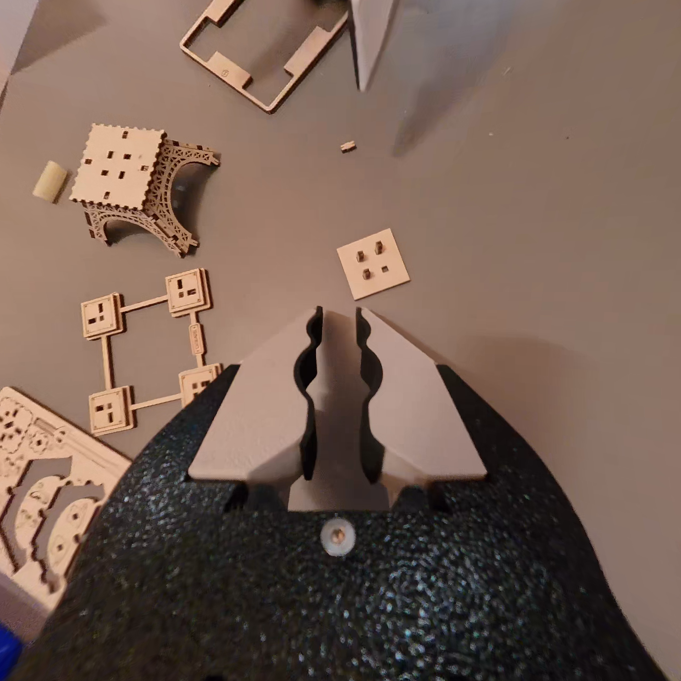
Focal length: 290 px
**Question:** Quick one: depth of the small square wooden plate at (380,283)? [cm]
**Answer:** 15.8 centimeters.

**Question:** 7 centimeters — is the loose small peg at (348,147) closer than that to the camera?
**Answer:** No.

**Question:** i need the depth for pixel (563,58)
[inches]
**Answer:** 6.3 inches.

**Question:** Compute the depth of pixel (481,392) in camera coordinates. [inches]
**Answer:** 5.7 inches.

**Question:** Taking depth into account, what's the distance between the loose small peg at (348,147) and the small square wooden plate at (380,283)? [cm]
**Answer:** 8.5 centimeters.

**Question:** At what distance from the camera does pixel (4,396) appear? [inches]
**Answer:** 7.1 inches.

